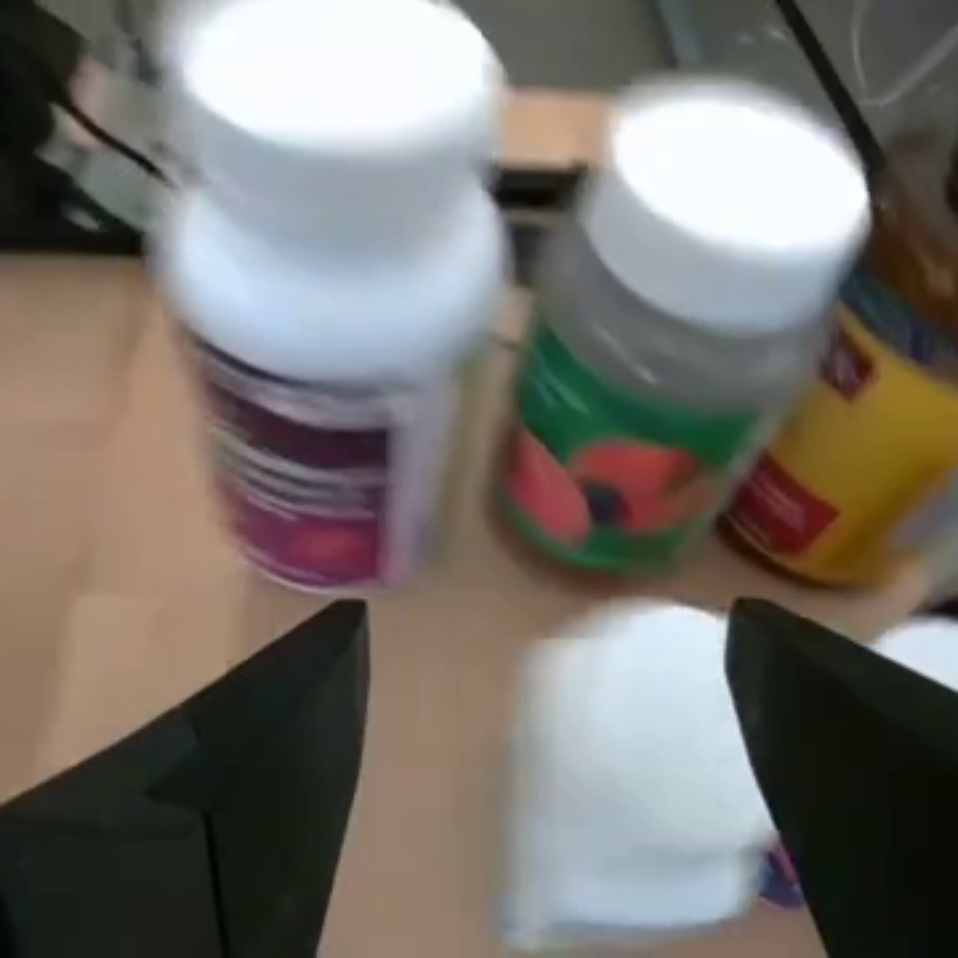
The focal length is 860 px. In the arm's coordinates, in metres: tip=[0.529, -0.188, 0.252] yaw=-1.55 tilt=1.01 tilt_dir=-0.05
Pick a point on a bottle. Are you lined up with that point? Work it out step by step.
Bottle: at (701, 254)
Spot straight below the gripper: (455, 846)
Gap right in the image ≈ 0.029 m
Gap up in the image ≈ 0.068 m
Image right, in the arm's axes = (cos(yaw), sin(yaw)) = (cos(-1.55), sin(-1.55)) = (0.021, -1.000)
Image up, in the arm's axes = (-sin(yaw), cos(yaw)) = (1.000, 0.021)
Move = gap right · image right + gap up · image up = 0.029 · (0.021, -1.000) + 0.068 · (1.000, 0.021) = (0.069, -0.028) m
Target = tip + move = (0.529, -0.188) + (0.069, -0.028) = (0.598, -0.216) m
Length of the move = √(0.069² + (-0.028)²) = 0.074 m
Lined up (within 0.02 m)? 0.074 ≥ 0.02, so no
